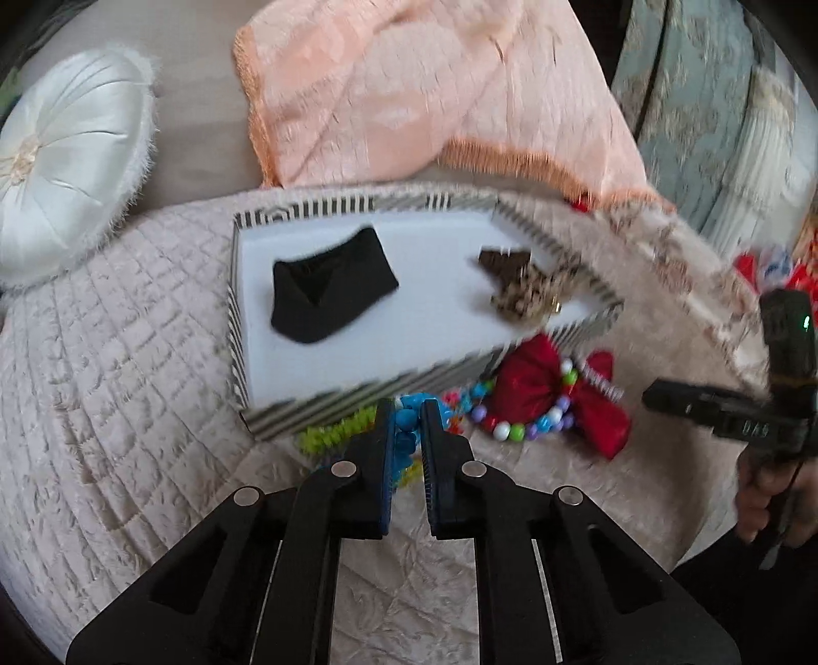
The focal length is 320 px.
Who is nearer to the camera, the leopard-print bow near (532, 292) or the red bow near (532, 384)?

the red bow

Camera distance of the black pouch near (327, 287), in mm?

around 189 mm

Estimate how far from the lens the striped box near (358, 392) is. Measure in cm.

around 15.5 cm

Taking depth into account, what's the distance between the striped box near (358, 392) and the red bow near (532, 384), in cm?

around 10.5 cm

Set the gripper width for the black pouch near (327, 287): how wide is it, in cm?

around 5.5 cm

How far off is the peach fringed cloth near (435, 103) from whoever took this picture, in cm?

around 38.0 cm

